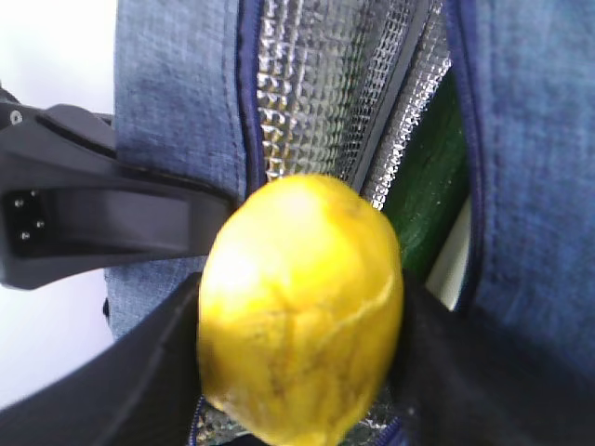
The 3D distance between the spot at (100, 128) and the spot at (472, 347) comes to 13.6 centimeters.
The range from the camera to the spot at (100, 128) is 15.9 centimeters.
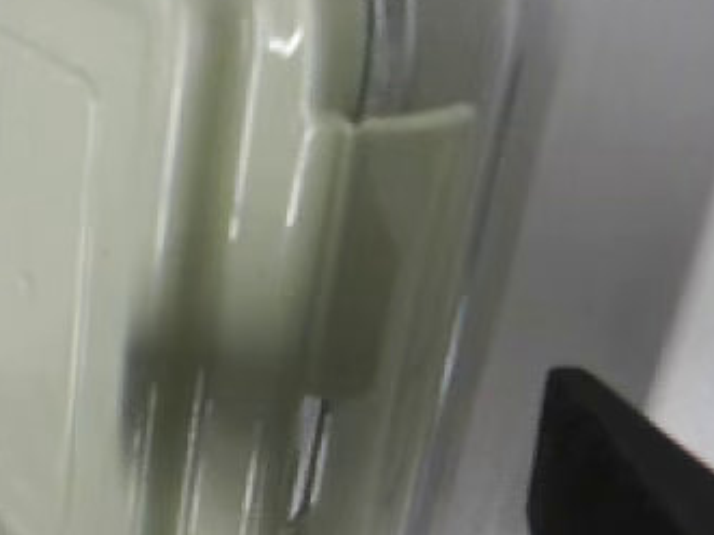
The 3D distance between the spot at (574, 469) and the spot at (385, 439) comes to 3.5 centimeters.
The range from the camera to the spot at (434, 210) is 12.5 centimeters.
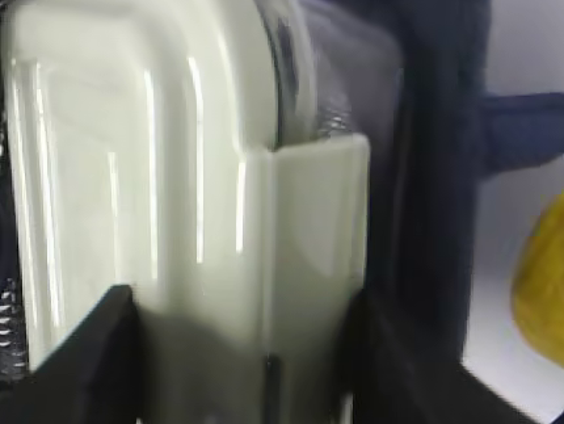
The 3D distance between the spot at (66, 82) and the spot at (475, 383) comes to 8.6 centimeters.
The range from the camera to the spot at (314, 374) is 10.1 centimeters.
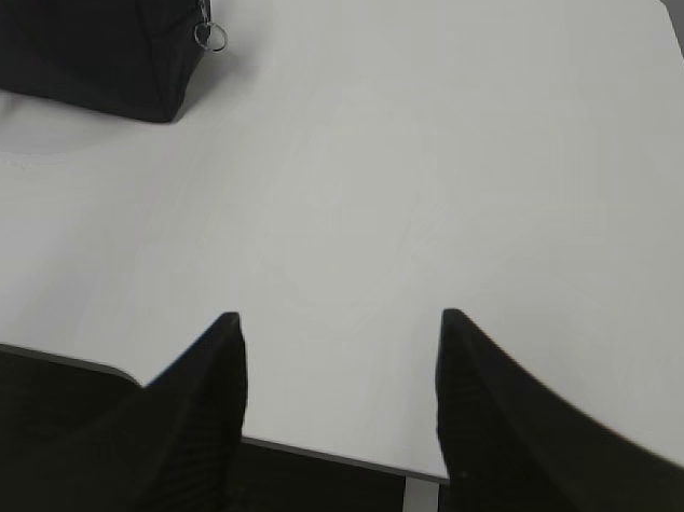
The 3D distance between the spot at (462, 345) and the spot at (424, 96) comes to 43.8 centimeters.
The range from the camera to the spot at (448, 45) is 54.2 centimeters.
